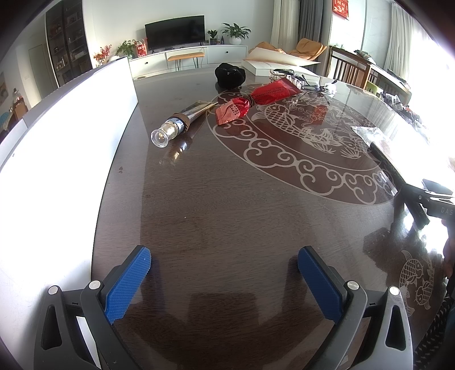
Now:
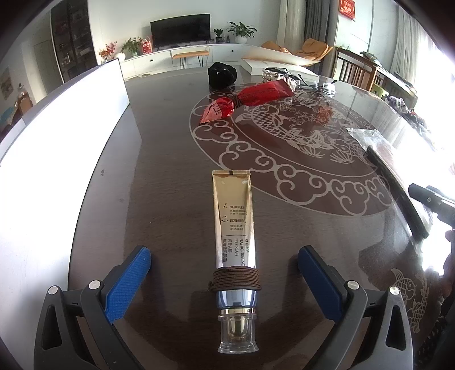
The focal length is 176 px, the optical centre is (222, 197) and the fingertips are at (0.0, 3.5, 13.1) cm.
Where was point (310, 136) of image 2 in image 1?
[321, 134]
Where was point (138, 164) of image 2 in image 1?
[161, 161]
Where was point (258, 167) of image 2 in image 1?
[281, 162]
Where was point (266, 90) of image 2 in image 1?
[279, 90]
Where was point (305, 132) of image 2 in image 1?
[315, 130]
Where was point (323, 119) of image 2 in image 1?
[328, 118]
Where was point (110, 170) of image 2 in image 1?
[128, 167]
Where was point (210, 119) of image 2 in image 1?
[229, 118]
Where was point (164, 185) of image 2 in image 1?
[193, 180]
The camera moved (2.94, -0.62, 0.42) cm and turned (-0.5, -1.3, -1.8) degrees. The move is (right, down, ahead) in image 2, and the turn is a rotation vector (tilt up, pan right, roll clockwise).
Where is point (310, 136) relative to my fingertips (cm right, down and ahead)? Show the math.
In image 1: (321, 134)
Lens distortion: too large to triangulate
Estimated depth: about 19.4 cm
Right of the camera: about 11.1 cm
Down from the camera: about -7.7 cm
From the fingertips = (right, down, depth) - fingertips = (11.1, -7.7, 19.4) - (0.0, 3.5, 13.1) = (11.1, -11.2, 6.3) cm
Is that point where the fingertips would close? no
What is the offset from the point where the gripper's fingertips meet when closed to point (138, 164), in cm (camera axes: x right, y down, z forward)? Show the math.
In image 1: (161, 161)
Lens distortion: too large to triangulate
Estimated depth: about 16.5 cm
Right of the camera: about -8.7 cm
Down from the camera: about -3.4 cm
From the fingertips = (right, down, depth) - fingertips = (-8.7, -3.4, 16.5) - (0.0, 3.5, 13.1) = (-8.7, -6.9, 3.4) cm
Is that point where the fingertips would close? no
